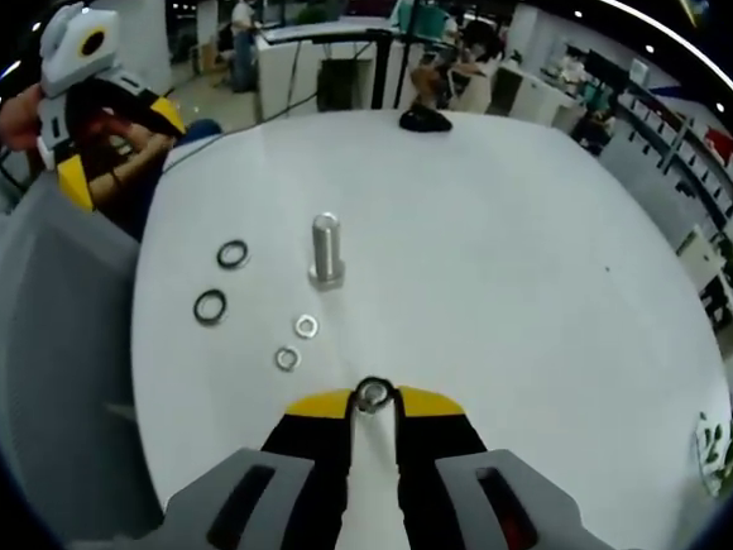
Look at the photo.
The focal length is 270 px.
> The spot at (411, 171) — depth? (Unit: centimeters) Leave out the unit.
34.7
> So how far away from us is the spot at (346, 163) in this picture? (Unit: centimeters) Leave out the unit.
34.3
> Measure how far the spot at (346, 163) and the spot at (498, 153) are from each other. (Unit: centimeters) Leave out the unit.
30.1
